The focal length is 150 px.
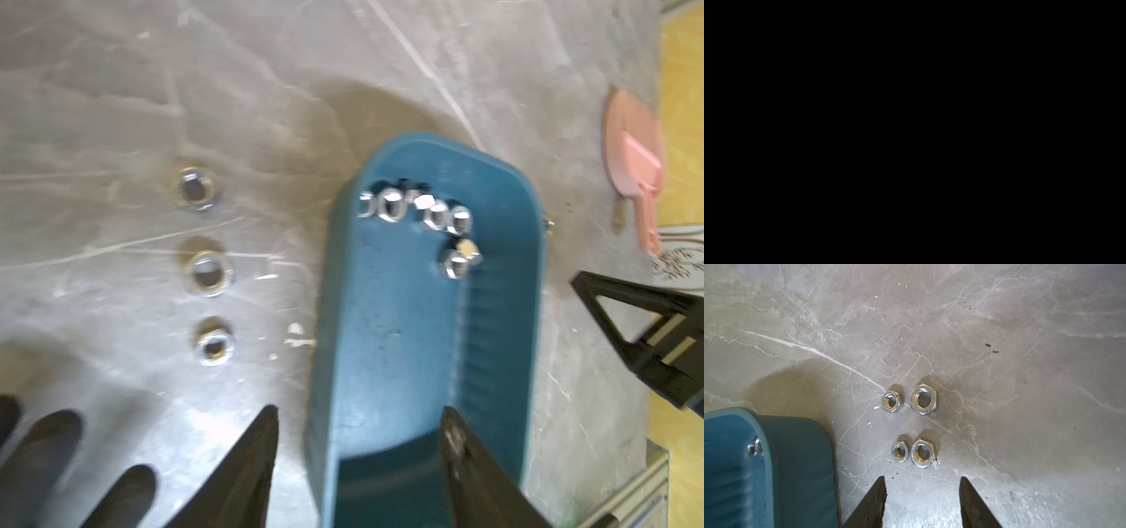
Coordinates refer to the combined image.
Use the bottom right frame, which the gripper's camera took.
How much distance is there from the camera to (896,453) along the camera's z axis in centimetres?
14.8

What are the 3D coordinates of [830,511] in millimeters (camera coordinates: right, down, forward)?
(-82, 105, 151)

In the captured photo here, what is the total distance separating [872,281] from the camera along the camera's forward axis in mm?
182

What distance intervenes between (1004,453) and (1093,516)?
0.067m

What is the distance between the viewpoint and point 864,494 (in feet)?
0.522

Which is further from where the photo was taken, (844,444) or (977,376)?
(844,444)

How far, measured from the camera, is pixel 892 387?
0.161 metres

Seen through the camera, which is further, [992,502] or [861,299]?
[861,299]

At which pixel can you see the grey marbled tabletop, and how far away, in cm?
[1028,354], 12.7 cm

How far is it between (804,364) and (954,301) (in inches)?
7.64

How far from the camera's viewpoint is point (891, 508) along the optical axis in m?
0.149

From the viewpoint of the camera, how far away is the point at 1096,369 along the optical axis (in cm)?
11.3

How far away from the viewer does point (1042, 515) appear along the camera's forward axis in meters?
0.115

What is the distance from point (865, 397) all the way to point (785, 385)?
124 mm

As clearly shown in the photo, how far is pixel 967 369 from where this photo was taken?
141mm

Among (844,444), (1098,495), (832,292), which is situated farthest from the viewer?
(832,292)

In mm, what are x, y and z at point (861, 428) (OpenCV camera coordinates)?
(-57, 33, 167)

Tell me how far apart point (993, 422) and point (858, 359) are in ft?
0.500
